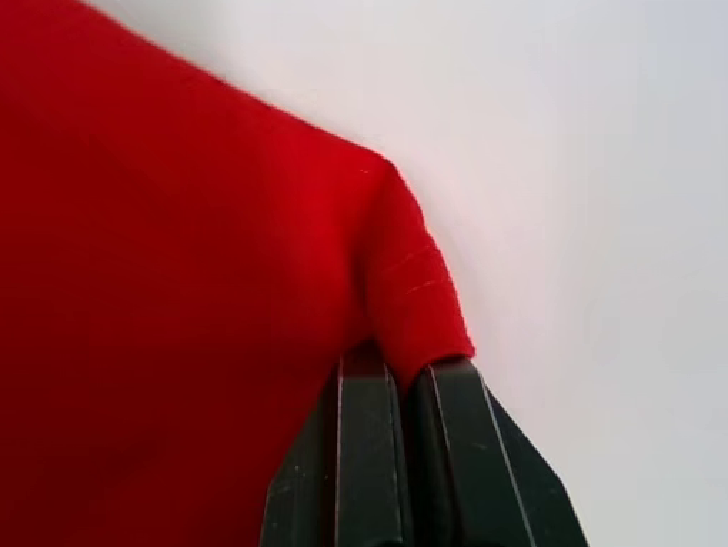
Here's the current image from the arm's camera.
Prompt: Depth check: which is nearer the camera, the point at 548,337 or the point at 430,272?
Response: The point at 430,272.

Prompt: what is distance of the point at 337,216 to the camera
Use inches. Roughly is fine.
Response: The camera is 4 inches from the point at 337,216.

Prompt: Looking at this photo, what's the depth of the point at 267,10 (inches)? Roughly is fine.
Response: Somewhere near 5 inches.

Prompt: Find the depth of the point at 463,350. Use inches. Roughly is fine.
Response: Around 3 inches.

